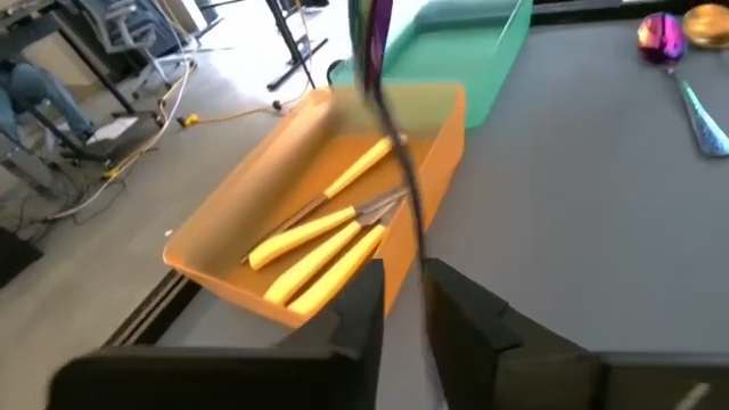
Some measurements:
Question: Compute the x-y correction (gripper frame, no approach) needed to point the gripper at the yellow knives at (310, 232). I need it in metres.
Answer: left 0.065 m; down 0.084 m

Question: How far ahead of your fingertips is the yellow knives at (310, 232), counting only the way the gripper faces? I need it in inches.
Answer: 8.7 in

